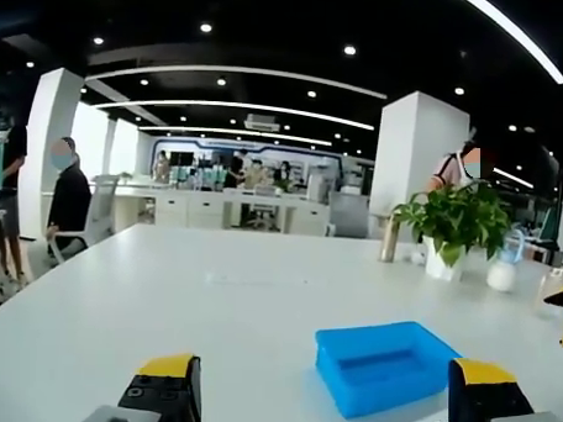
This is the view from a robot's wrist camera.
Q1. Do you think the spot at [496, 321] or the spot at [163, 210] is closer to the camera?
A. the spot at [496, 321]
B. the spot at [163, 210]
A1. A

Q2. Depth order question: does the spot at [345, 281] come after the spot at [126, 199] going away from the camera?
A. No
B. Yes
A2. A

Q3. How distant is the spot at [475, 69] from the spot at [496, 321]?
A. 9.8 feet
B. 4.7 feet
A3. A

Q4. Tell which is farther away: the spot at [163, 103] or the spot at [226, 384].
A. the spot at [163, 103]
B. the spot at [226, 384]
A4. A

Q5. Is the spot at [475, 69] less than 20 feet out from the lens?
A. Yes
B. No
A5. A

